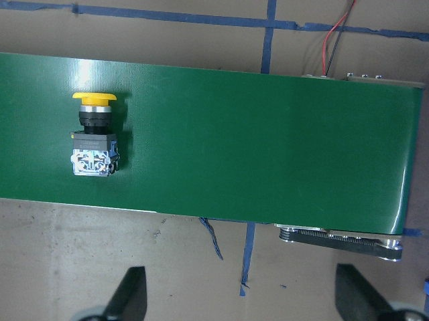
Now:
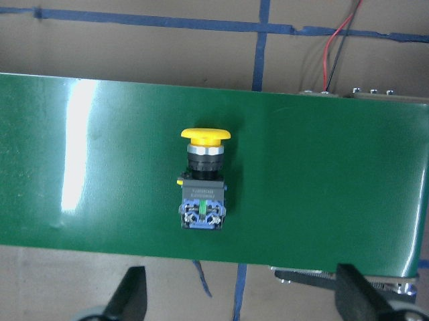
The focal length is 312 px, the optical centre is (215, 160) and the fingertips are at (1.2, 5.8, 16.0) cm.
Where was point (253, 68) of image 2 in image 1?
[261, 58]
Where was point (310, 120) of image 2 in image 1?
[310, 98]
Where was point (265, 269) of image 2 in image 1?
[270, 235]
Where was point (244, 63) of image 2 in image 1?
[253, 54]
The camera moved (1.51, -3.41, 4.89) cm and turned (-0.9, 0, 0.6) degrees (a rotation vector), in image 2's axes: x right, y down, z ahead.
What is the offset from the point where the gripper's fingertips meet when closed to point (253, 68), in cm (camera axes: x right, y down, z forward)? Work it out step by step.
Same point in image 1: (261, 58)
Lens distortion: small
Corrected for the turn = (261, 58) rotated by (0.9, 0, -0.6) degrees = (260, 52)
Parallax in y = 52 - 68 = -16 px
Pixels from centre = 52 - 160 = -108 px
Depth = (focal length * move down - pixels from centre * move ahead) / parallax = (312 * (-3.41) - (-108) * 4.89) / (-16) = (-1063.92 - (-528.12)) / (-16) = -535.8 / (-16) = 33.5 cm
Right of the camera = (x - centre x) * depth / focal length = (253 - 215) * 33.5 / 312 = 4.1 cm
Down from the camera = (y - centre y) * depth / focal length = (68 - 160) * 33.5 / 312 = -9.9 cm
Offset = (right, down, depth) - fingertips = (4.1, -9.9, 33.5) - (1.2, 5.8, 16.0) = (2.9, -15.7, 17.5) cm
Between the fingers? no
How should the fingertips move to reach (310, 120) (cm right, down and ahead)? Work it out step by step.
Same point in image 1: (310, 98)
Lens distortion: small
Corrected for the turn = (310, 98) rotated by (0.9, 0, -0.6) degrees = (310, 92)
Parallax in y = 92 - 120 = -28 px
Pixels from centre = 92 - 160 = -68 px
Depth = (focal length * move down - pixels from centre * move ahead) / parallax = (312 * (-3.41) - (-68) * 4.89) / (-28) = (-1063.92 - (-332.52)) / (-28) = -731.4 / (-28) = 26.1 cm
Right of the camera = (x - centre x) * depth / focal length = (310 - 215) * 26.1 / 312 = 7.9 cm
Down from the camera = (y - centre y) * depth / focal length = (120 - 160) * 26.1 / 312 = -3.3 cm
Offset = (right, down, depth) - fingertips = (7.9, -3.3, 26.1) - (1.2, 5.8, 16.0) = (6.7, -9.1, 10.1) cm
Between the fingers? no
